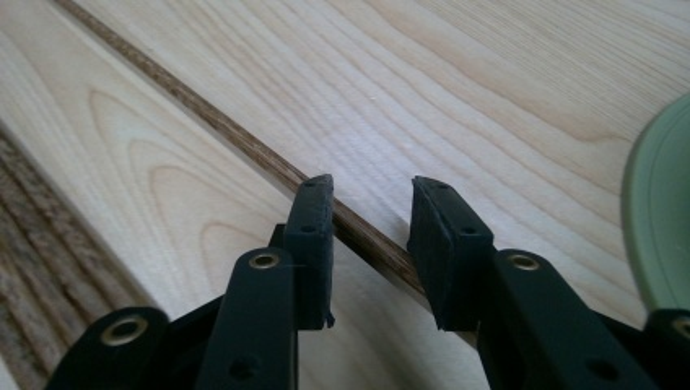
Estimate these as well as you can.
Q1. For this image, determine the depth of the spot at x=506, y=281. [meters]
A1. 0.063 meters

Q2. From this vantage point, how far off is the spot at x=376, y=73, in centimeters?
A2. 14.1 centimeters

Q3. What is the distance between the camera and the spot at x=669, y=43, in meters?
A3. 0.151 meters

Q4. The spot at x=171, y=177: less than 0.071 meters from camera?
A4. No

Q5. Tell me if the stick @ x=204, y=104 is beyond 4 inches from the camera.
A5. Yes

